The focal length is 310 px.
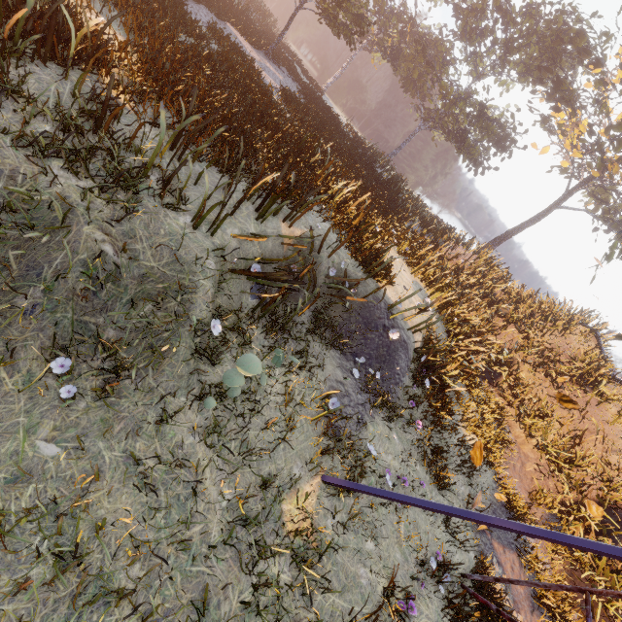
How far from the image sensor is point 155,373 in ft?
13.2

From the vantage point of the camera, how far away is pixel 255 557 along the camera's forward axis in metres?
3.70

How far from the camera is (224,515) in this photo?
149 inches

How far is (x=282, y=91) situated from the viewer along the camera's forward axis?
1525 centimetres

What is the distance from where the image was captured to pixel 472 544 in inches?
276

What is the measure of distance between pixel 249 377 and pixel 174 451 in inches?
63.6

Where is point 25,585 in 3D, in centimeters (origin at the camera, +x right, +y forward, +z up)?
(-207, 225, -199)

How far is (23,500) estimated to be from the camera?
274cm

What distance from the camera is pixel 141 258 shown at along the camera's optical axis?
4.09m

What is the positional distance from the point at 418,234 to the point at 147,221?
16517 millimetres

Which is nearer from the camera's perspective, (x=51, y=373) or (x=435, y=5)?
(x=51, y=373)

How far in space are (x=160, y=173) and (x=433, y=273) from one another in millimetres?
12265

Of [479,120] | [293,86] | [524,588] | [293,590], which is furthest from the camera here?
[479,120]

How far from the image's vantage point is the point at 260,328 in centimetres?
626

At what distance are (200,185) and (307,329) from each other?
3.61m

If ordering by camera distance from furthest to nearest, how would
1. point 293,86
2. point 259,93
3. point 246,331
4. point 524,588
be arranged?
1. point 293,86
2. point 259,93
3. point 524,588
4. point 246,331

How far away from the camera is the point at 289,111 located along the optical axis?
532 inches

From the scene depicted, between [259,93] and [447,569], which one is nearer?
[447,569]

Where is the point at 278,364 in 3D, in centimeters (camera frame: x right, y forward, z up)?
(-40, 384, -67)

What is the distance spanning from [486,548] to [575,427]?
8.99 metres

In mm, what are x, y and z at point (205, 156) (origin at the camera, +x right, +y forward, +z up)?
(-2060, 6074, 3009)

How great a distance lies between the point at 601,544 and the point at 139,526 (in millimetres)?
5002

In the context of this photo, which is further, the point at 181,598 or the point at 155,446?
the point at 155,446
